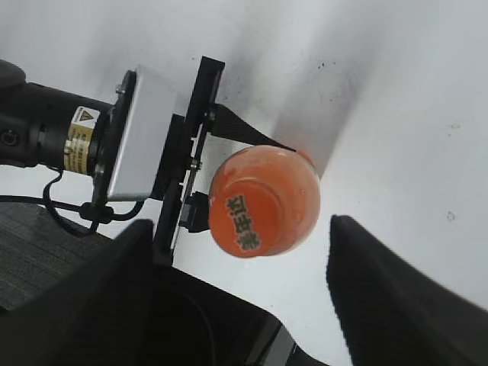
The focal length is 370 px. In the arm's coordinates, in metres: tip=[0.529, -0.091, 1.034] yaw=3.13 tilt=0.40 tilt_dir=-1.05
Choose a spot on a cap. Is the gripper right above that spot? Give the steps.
Cap: at (248, 213)
Where the gripper would land: (254, 229)
Error right in the picture ≈ -0.002 m
Error up in the picture ≈ 0.006 m
Picture right, in the arm's axes = (cos(yaw), sin(yaw)) = (cos(3.13), sin(3.13)) = (-1.000, 0.012)
Picture up, in the arm's axes = (-sin(yaw), cos(yaw)) = (-0.012, -1.000)
Move = error right * picture right + error up * picture up = -0.002 * (-1.000, 0.012) + 0.006 * (-0.012, -1.000) = (0.002, -0.006) m
New position = tip + move = (0.529, -0.091) + (0.002, -0.006) = (0.531, -0.097) m
Length of the move = sqrt(0.002^2 + (-0.006)^2) = 0.006 m
Lined up (within 0.02 m)? 0.006 < 0.02, so yes
